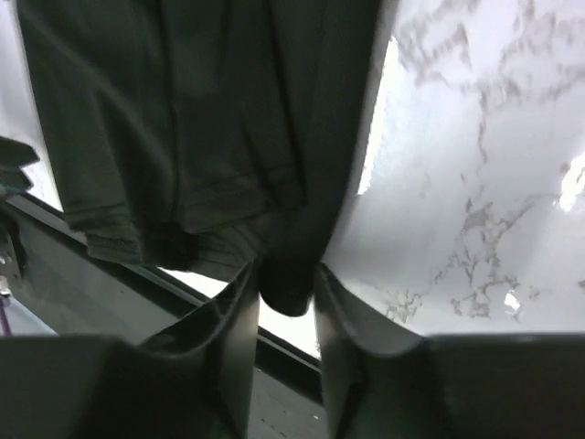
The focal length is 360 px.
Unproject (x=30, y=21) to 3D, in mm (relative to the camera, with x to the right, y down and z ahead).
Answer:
(-124, -95, 169)

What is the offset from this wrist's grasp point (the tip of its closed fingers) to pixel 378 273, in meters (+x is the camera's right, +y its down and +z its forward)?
(0.036, 0.000, -0.011)

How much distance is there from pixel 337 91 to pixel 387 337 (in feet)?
0.259

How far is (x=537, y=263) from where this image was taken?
0.107 m

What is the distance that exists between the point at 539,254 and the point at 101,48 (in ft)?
0.617

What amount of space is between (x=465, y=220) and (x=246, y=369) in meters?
0.081

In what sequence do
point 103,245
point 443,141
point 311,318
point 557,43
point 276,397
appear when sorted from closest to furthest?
point 557,43 → point 443,141 → point 311,318 → point 276,397 → point 103,245

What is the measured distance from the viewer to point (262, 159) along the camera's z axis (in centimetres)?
13.3

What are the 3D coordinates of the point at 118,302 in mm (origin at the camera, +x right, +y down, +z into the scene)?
(-126, 60, 260)

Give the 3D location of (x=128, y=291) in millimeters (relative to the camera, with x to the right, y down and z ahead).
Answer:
(-114, 50, 248)

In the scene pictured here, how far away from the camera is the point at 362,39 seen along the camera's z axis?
10.9 cm

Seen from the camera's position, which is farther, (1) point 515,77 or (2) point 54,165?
(2) point 54,165

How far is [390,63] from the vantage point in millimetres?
111

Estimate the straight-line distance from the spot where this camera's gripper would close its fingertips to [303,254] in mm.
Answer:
11

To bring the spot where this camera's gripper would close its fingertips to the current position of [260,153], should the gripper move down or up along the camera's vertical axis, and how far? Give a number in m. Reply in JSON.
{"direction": "up", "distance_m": 0.046}

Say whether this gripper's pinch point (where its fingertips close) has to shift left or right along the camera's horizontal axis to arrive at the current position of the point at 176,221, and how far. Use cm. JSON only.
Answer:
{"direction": "left", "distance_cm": 5.1}

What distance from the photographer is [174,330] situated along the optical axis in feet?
0.263

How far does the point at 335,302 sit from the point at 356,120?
0.198ft

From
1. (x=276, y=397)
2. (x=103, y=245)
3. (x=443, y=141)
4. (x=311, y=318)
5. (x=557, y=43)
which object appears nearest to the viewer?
(x=557, y=43)

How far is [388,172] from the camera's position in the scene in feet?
0.403

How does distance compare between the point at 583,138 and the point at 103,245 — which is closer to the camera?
the point at 583,138

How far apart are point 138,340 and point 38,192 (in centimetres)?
14.2

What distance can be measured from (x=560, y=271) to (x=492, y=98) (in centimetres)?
5.5

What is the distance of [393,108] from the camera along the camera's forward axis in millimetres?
115

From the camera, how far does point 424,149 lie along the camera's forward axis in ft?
0.373

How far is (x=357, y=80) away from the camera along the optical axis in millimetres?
114

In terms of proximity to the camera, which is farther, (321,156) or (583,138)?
(321,156)
